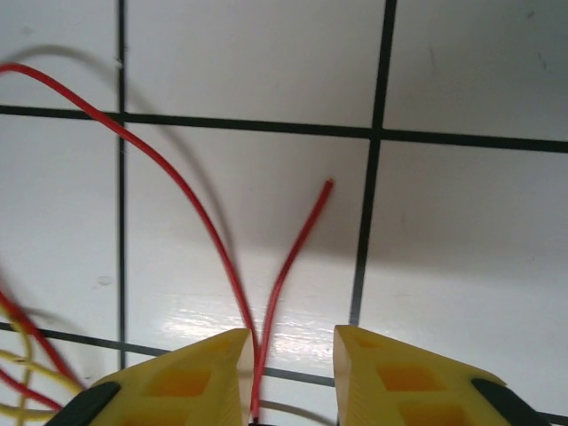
(1) I'd like to know which is nearer the camera: the point at x=151, y=238 or the point at x=358, y=18.
Solution: point at x=358, y=18
(2) Find which of the point at x=368, y=63 and the point at x=280, y=333 lies farther from the camera.
Solution: point at x=280, y=333
(3) distance from camera to the point at x=460, y=136 (mm)? Digits only.
Solution: 121
(4) Distance from camera to the point at x=35, y=73: does it exceed 60 mm?
Solution: yes
